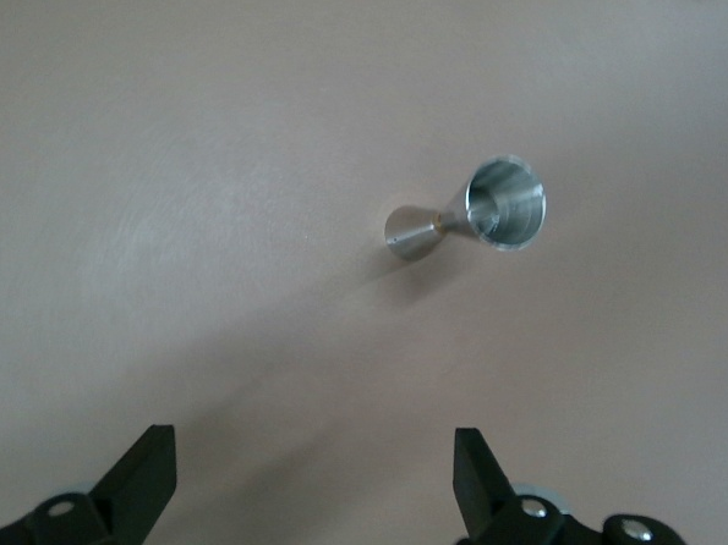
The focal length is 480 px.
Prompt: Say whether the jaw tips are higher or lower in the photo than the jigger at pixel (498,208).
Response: lower

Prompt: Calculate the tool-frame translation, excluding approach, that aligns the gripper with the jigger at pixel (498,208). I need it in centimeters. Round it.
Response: 10 cm to the right, 8 cm up

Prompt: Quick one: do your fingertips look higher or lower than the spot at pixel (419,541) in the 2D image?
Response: higher

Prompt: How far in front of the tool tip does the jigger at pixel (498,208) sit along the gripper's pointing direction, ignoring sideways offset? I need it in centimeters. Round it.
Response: around 12 cm

